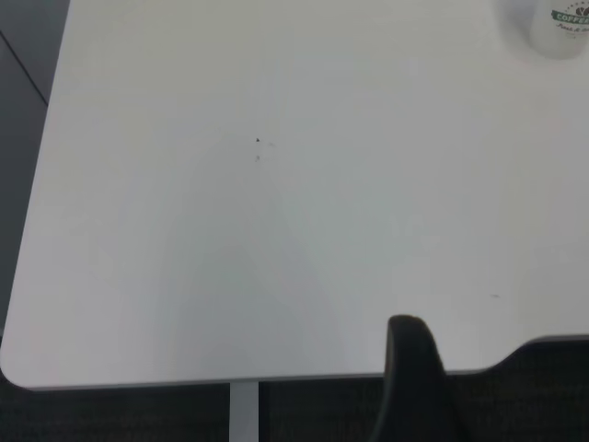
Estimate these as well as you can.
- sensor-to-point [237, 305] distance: 0.494 m
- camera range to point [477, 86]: 0.587 m
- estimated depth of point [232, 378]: 0.470 m
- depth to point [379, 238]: 0.518 m
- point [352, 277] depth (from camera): 0.502 m
